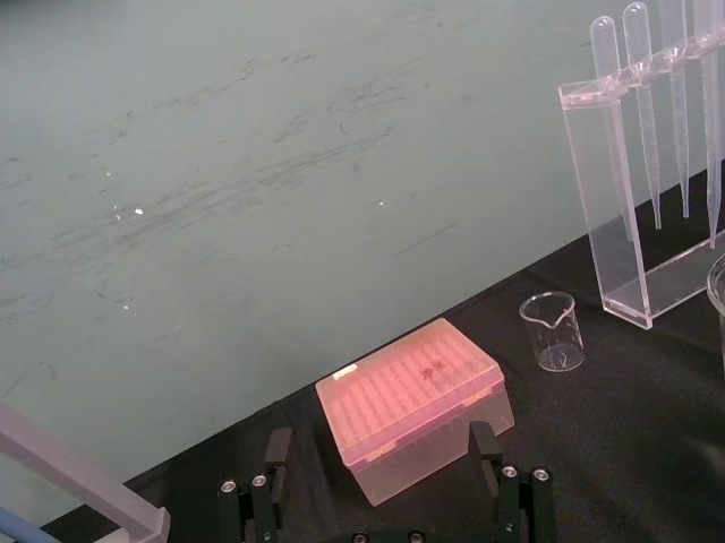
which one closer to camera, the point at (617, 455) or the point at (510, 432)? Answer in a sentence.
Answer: The point at (617, 455) is nearer the lens.
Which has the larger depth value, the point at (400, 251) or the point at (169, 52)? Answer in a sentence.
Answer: I think the point at (400, 251).
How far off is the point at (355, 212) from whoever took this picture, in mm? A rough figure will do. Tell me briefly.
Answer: 656 mm, roughly.
